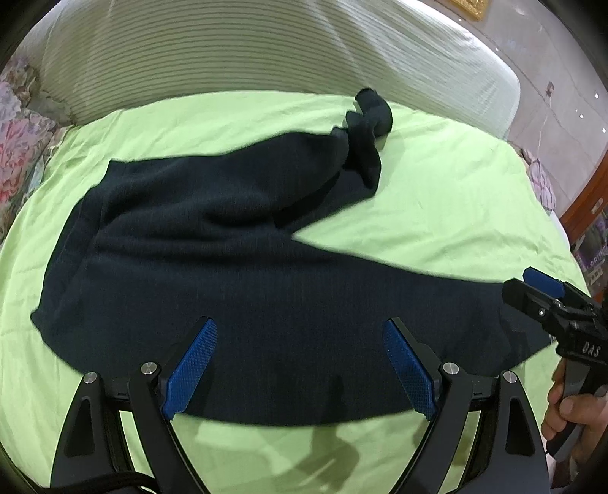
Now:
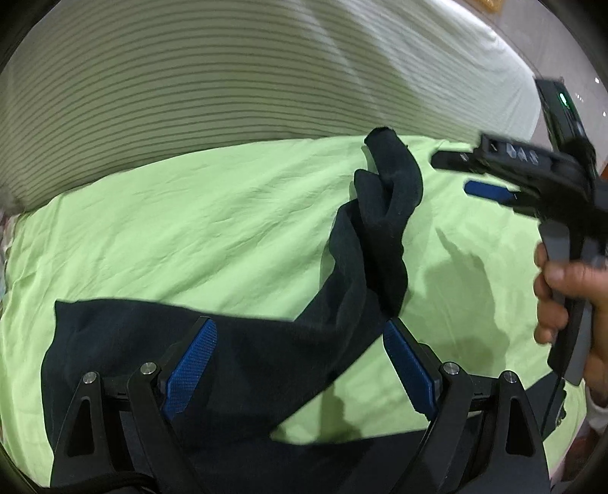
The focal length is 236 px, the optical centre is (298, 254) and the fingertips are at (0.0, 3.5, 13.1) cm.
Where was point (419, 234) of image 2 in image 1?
[393, 155]
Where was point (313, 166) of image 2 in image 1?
[317, 106]
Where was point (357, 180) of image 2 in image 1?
[348, 117]
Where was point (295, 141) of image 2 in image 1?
[306, 93]
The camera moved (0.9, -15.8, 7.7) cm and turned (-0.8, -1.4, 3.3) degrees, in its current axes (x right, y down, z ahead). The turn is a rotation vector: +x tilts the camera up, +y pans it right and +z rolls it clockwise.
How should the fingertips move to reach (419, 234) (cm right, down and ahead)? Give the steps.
Same point in image 1: (393, 155)
Lens distortion: too large to triangulate
Estimated depth ≈ 26.4 cm
Right of the camera ≈ 15.0 cm
Down from the camera ≈ -2.5 cm
From the fingertips = (right, down, depth) − fingertips = (15.0, -2.5, 26.4) − (0.0, 3.5, 13.1) = (15.0, -6.0, 13.3) cm
Would closing now pinch that exact spot? no
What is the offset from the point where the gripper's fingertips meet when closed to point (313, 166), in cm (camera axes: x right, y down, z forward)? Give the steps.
Same point in image 1: (317, 106)
Lens distortion: too large to triangulate
Estimated depth ≈ 27.1 cm
Right of the camera ≈ 1.8 cm
Down from the camera ≈ -10.7 cm
From the fingertips = (right, down, depth) − fingertips = (1.8, -10.7, 27.1) − (0.0, 3.5, 13.1) = (1.8, -14.2, 14.0) cm
Would closing now pinch that exact spot? no
